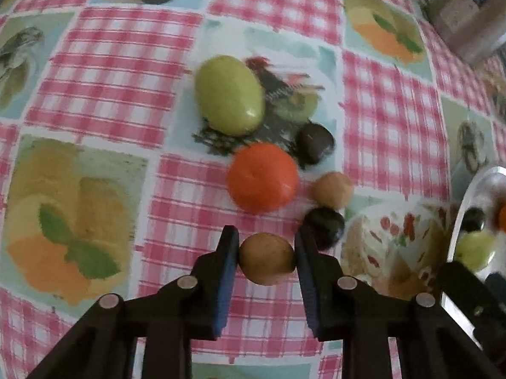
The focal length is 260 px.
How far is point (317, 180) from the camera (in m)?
0.171
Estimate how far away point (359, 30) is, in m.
0.220
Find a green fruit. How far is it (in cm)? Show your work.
Pixel: (229, 94)
Edge pixels: (198, 104), (261, 87)
Span in the image = sqrt((261 - 198)**2 + (104 - 87)**2) = 65 px
Actual span ~ 3.7 cm
Depth = focal length * actual span / span in the image = 260 * 3.7 / 65 = 14.8 cm
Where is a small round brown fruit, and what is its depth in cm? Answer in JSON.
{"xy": [267, 259], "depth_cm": 10.4}
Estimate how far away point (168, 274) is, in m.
0.136
